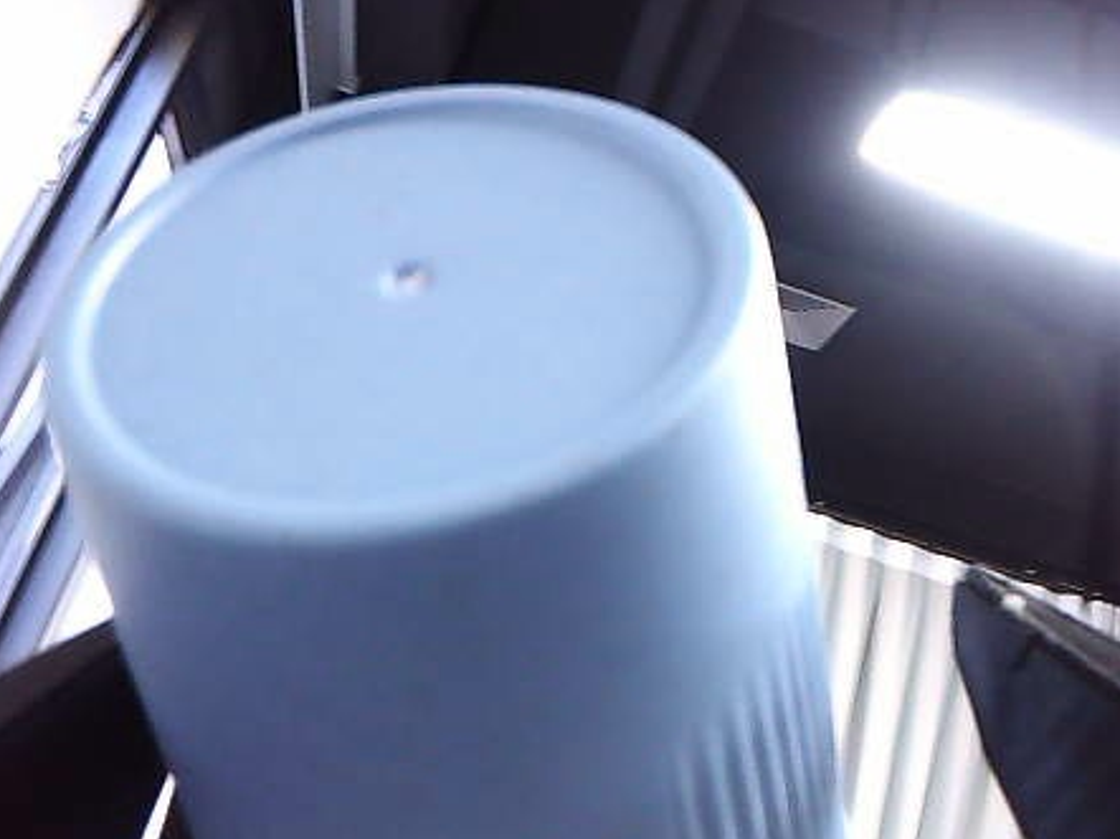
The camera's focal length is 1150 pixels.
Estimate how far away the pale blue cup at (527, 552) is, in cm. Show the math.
Real size ~ 5.3 cm
Endpoints: (114, 614), (803, 512)
Size in pixels = sqrt((803 - 114)**2 + (614 - 512)**2) = 697 px
Depth = focal length * real size / size in pixels = 1150 * 5.3 / 697 = 8.7 cm
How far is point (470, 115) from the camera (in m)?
0.103
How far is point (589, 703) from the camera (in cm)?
8.1
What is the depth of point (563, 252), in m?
0.090
